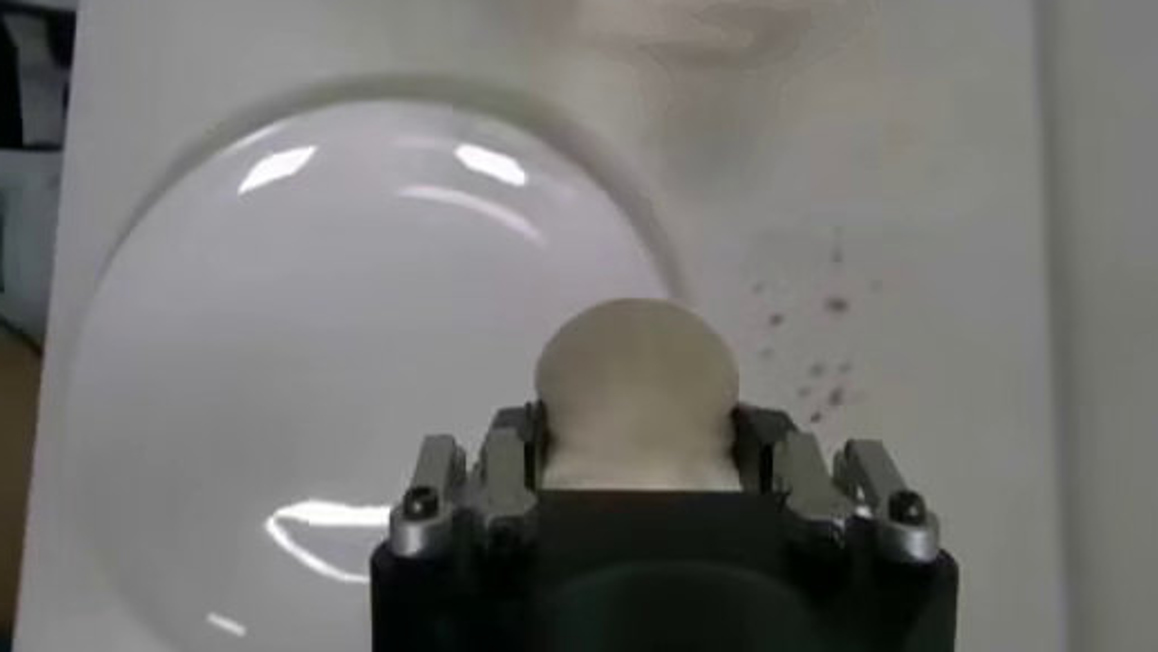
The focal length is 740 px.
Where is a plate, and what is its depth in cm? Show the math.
Position in the image: (285, 393)
Endpoints: (128, 593), (507, 130)
Apparent size = sqrt((507 - 128)^2 + (593 - 130)^2) = 598 px
True size: about 31.1 cm
Distance = focal length * true size / apparent size = 740 * 31.1 / 598 = 38.5 cm
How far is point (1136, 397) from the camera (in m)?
0.420
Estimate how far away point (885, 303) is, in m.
0.464
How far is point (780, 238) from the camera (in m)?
0.458
